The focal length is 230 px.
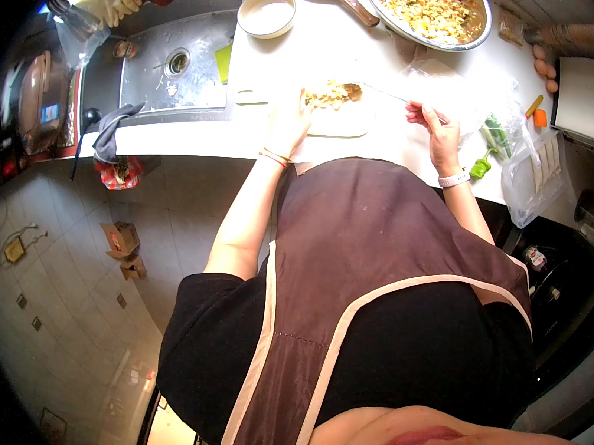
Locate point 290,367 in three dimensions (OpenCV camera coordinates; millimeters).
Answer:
(-7, 108, 147)

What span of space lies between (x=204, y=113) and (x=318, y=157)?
0.278 metres

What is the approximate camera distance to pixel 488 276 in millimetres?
183

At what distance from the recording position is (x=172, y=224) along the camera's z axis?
4.737ft

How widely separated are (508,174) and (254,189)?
23.31 inches

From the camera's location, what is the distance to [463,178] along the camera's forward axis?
0.972 ft

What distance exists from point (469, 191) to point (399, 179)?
13.4 cm

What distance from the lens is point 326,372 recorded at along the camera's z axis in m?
0.143

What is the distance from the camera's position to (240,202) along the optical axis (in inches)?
14.57

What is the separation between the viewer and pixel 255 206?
36.5 centimetres

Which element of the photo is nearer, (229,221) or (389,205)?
(389,205)

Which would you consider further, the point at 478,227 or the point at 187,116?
the point at 187,116

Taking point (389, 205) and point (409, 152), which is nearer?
point (389, 205)

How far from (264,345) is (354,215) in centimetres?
17.0

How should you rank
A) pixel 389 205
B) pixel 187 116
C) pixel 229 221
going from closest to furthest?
pixel 389 205
pixel 229 221
pixel 187 116

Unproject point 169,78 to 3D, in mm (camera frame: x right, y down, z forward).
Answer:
(-440, -469, 562)

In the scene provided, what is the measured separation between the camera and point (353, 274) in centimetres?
19.8

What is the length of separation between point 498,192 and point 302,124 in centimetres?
54.7

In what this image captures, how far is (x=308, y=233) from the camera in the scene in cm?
24.5

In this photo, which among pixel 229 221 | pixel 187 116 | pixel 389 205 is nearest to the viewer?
pixel 389 205

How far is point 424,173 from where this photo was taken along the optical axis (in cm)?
44.3

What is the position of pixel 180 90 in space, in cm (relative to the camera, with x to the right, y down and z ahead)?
(-38.8, -41.9, 57.9)

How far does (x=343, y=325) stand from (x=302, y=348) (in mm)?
38
